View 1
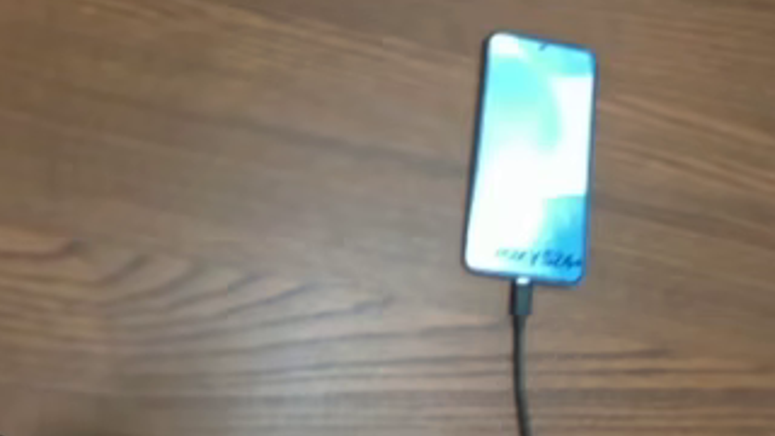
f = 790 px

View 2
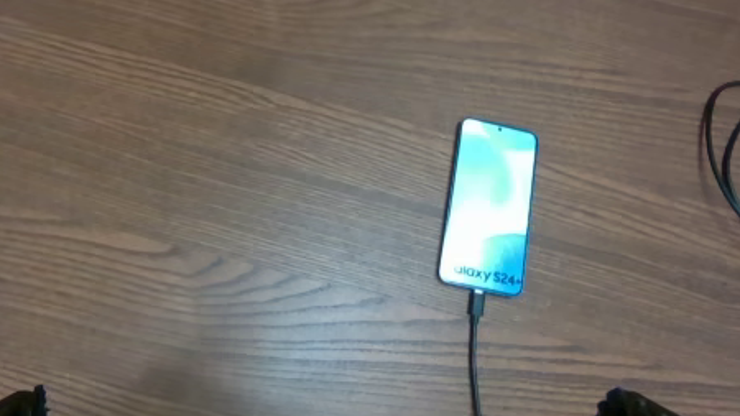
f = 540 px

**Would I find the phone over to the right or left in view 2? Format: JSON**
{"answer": "right"}

